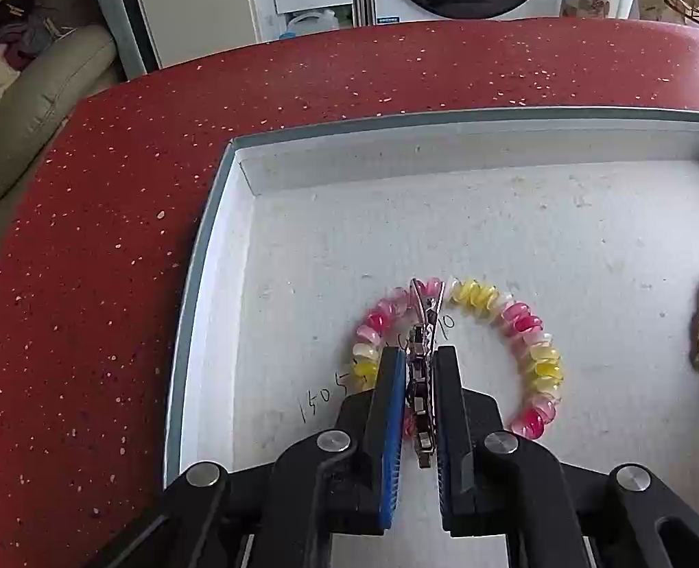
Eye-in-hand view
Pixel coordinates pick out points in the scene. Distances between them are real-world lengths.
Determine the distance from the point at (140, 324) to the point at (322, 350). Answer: 8.9 cm
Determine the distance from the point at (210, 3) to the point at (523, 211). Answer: 87.9 cm
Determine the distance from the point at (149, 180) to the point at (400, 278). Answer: 16.9 cm
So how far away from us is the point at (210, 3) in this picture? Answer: 72.8 cm
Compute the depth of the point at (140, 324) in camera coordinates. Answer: 17.5 cm
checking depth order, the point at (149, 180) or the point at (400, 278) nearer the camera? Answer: The point at (400, 278)
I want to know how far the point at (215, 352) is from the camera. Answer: 13.9 cm
